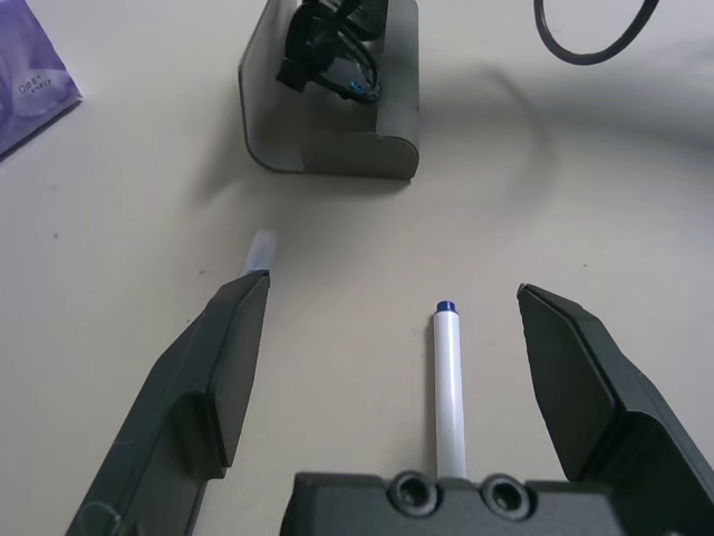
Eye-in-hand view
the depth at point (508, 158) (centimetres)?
23.6 centimetres
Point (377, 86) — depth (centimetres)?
23.2 centimetres
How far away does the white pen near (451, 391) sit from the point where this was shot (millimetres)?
157 millimetres
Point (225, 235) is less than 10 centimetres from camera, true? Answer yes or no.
No
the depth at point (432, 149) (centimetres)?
24.1 centimetres
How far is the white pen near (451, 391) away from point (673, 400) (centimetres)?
8.1 centimetres
